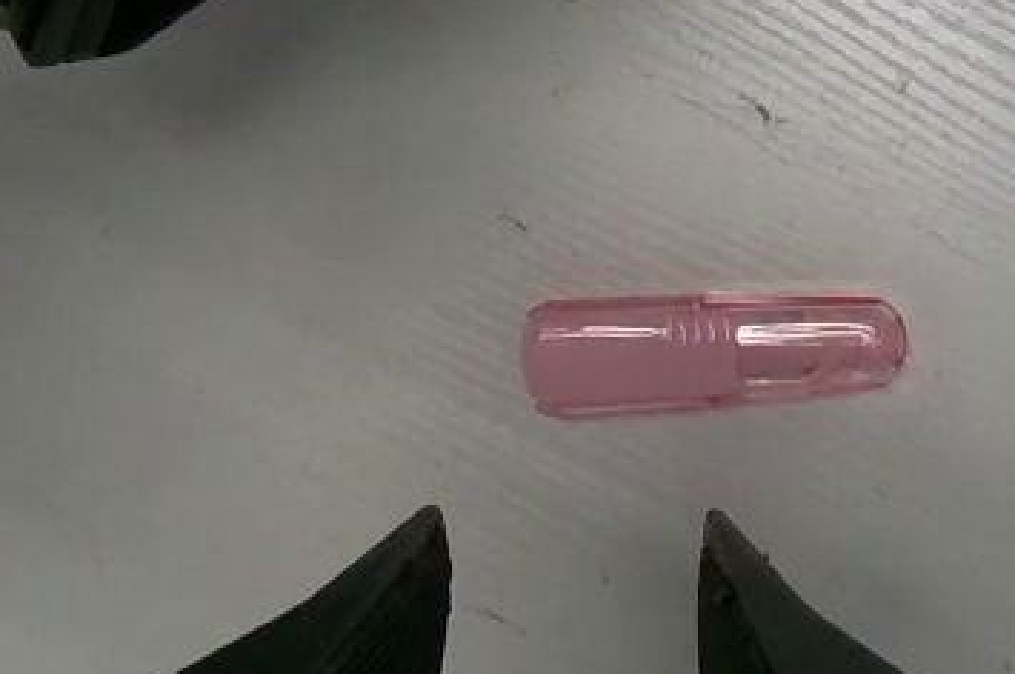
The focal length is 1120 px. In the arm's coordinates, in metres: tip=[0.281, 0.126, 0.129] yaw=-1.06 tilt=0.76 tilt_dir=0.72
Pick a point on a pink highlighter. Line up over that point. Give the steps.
Pink highlighter: pixel (601, 358)
Going straight down, the gripper lands at: (687, 411)
Offset right in the picture ≈ -0.020 m
Offset up in the picture ≈ 0.012 m
Picture right, in the arm's axes = (cos(yaw), sin(yaw)) = (cos(-1.06), sin(-1.06)) = (0.489, -0.872)
Picture up, in the arm's axes = (-sin(yaw), cos(yaw)) = (0.872, 0.489)
Move = offset right * picture right + offset up * picture up = -0.020 * (0.489, -0.872) + 0.012 * (0.872, 0.489) = (0.001, 0.023) m
Target = tip + move = (0.281, 0.126) + (0.001, 0.023) = (0.282, 0.149) m
Length of the move = sqrt(0.001^2 + 0.023^2) = 0.023 m
Already lined up (within 0.02 m)? 0.023 >= 0.02, so no
